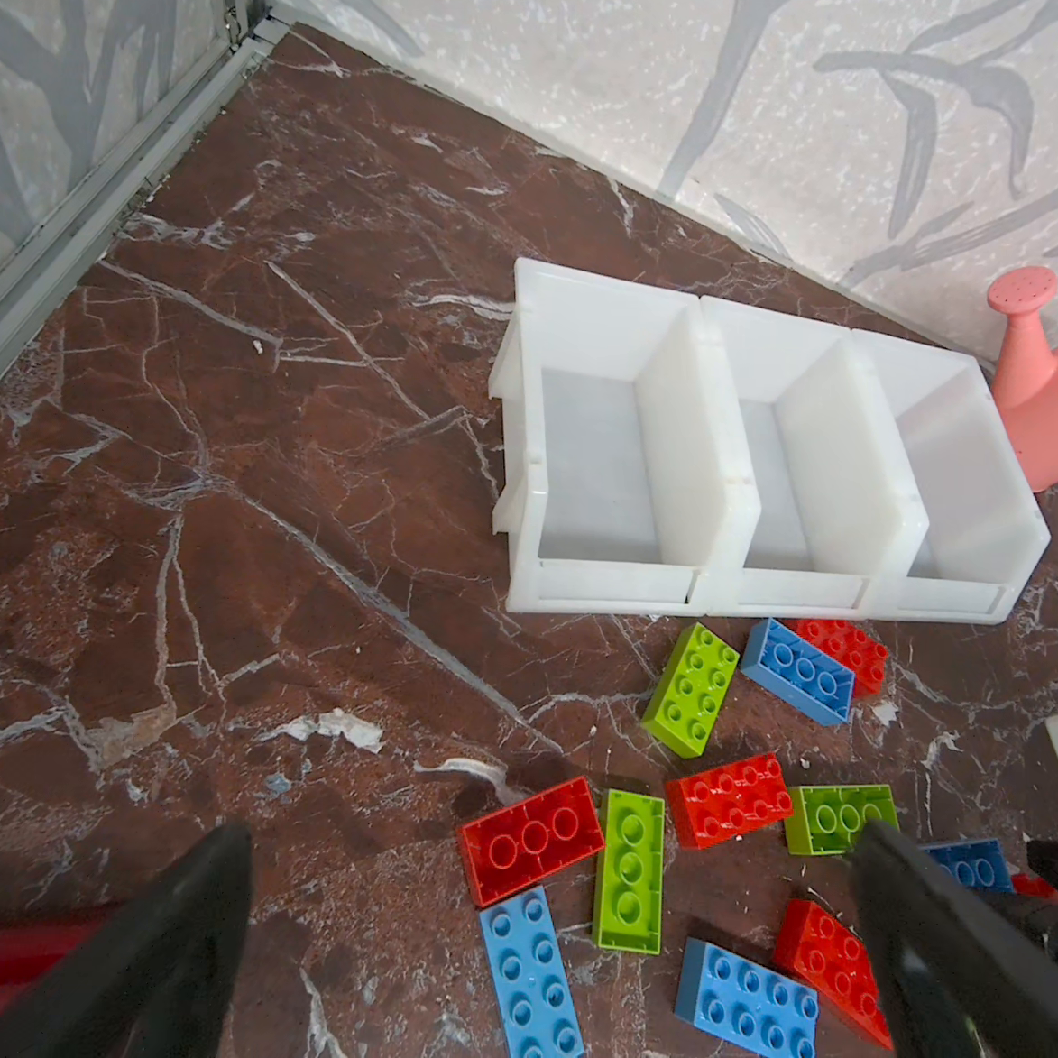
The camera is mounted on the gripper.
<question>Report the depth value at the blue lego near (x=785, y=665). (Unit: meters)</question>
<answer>0.365 m</answer>
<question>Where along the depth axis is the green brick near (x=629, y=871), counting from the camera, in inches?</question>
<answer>12.0 in</answer>
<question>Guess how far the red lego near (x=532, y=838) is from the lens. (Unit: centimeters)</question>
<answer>28.7 cm</answer>
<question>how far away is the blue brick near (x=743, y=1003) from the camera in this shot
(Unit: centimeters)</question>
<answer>28.7 cm</answer>
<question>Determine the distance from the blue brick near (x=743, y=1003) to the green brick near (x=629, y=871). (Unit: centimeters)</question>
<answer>7.4 cm</answer>
